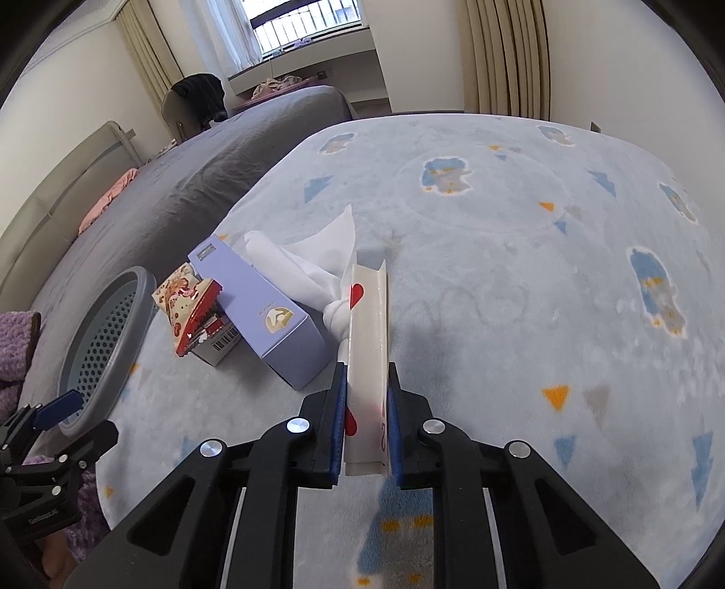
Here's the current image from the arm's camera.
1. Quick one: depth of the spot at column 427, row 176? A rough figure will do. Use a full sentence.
The estimated depth of the spot at column 427, row 176 from the camera is 26 cm.
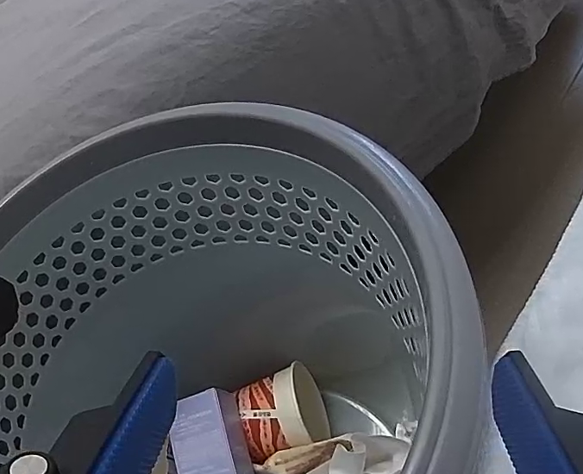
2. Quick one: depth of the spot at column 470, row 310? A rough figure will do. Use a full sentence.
The estimated depth of the spot at column 470, row 310 from the camera is 15 cm.
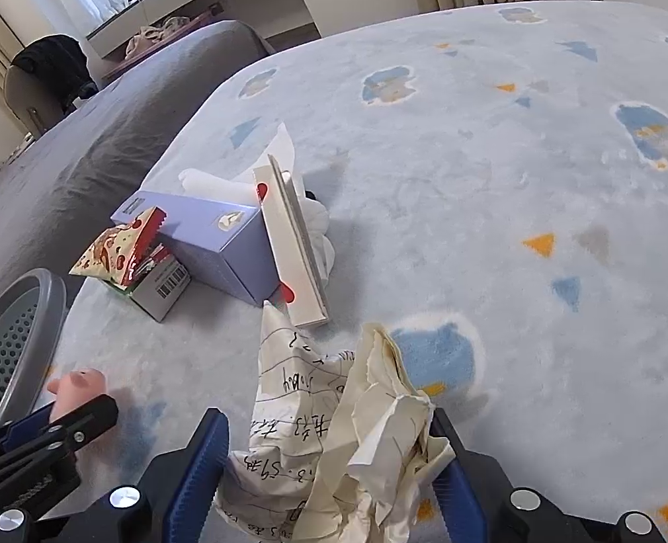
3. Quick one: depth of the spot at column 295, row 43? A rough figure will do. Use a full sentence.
The estimated depth of the spot at column 295, row 43 from the camera is 228 cm.
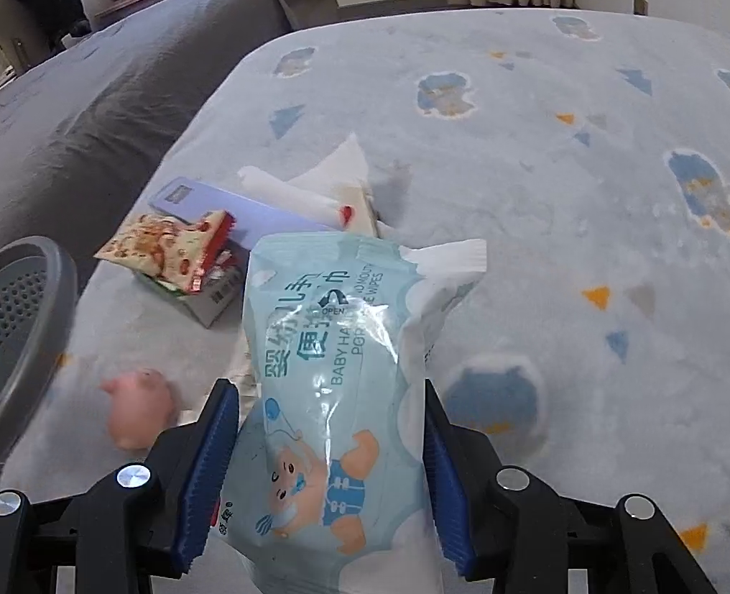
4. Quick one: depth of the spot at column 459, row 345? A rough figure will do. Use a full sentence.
The estimated depth of the spot at column 459, row 345 from the camera is 21 cm.
